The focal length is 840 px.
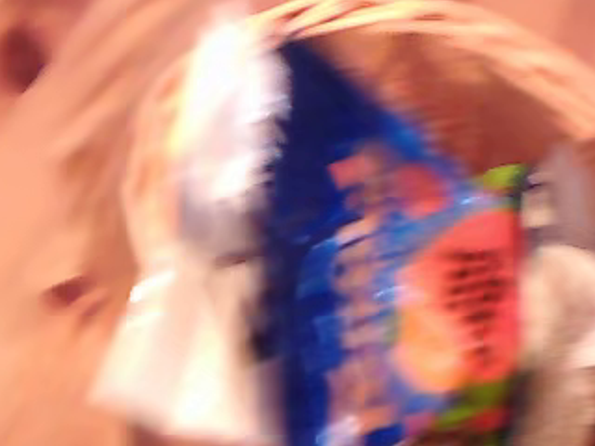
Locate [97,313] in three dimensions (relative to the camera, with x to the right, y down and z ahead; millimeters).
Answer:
(-90, 41, 387)

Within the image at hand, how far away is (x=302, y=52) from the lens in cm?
27.7

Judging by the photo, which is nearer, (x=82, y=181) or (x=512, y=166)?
(x=512, y=166)

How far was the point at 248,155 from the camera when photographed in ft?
0.870

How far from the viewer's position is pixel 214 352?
0.243 metres

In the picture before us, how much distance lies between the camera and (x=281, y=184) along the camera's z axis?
260mm

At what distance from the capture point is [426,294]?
254mm

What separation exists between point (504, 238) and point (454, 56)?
8.1 centimetres

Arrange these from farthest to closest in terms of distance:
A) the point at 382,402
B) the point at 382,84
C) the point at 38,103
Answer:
1. the point at 38,103
2. the point at 382,84
3. the point at 382,402

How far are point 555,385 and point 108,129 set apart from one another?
0.267 meters

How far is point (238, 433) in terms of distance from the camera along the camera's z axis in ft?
0.767

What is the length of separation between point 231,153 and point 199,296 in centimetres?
4.7

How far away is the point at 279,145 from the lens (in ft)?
0.870

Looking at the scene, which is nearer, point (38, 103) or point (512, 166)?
point (512, 166)

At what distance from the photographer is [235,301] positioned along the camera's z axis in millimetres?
254

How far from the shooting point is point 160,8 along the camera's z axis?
0.473 m

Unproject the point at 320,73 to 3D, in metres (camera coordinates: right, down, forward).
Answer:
(0.008, -0.047, 0.273)

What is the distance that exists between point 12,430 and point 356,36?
217 mm

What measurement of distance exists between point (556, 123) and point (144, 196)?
14.1 centimetres

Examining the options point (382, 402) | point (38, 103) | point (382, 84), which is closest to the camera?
point (382, 402)

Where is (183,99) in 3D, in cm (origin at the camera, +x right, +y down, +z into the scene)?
(-3.7, -4.0, 28.5)

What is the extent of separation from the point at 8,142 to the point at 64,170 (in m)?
0.034

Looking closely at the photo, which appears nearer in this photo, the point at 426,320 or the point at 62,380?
the point at 426,320
